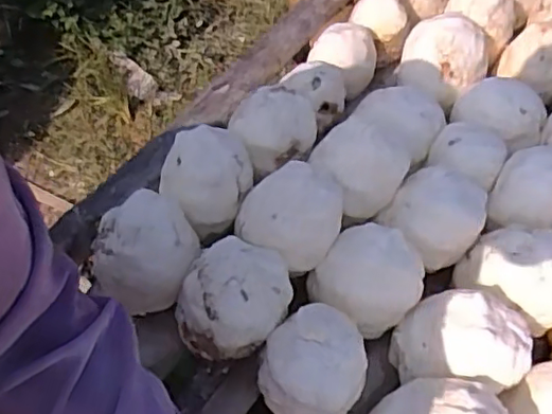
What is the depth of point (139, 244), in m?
0.479
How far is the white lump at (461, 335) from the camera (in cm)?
47.6
